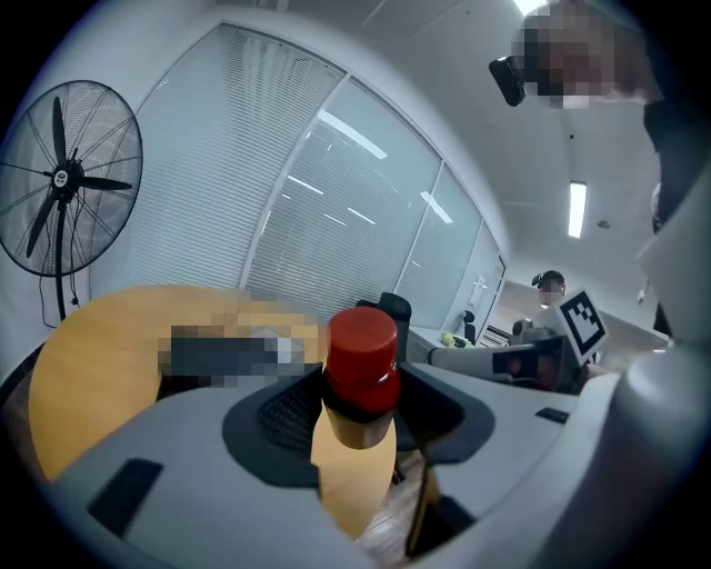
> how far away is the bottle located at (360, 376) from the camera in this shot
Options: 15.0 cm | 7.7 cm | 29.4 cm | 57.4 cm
7.7 cm
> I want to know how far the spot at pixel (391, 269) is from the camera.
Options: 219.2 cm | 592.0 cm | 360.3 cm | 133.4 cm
133.4 cm
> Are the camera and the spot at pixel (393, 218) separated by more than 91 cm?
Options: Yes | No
Yes
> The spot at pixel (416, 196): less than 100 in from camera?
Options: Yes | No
Yes
